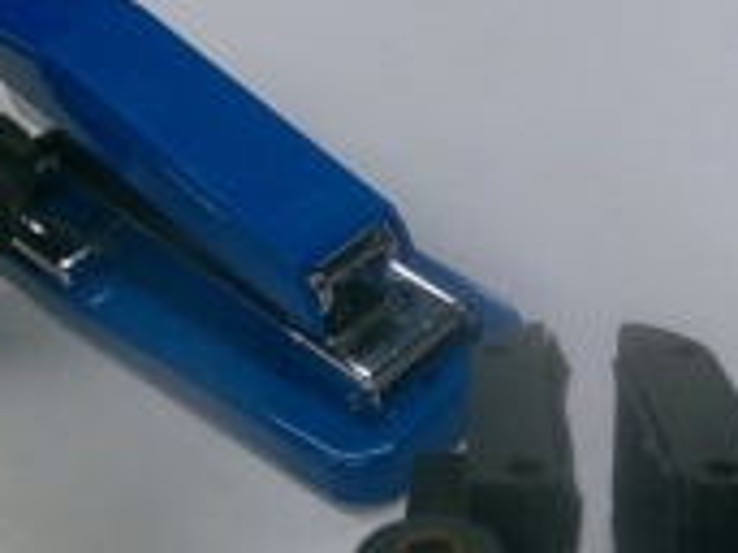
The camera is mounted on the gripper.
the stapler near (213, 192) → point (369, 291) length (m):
0.031
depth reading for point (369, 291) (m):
0.168
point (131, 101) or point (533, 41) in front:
point (131, 101)
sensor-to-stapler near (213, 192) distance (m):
0.167
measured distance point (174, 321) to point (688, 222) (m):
0.110
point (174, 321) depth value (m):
0.191
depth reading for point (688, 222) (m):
0.201
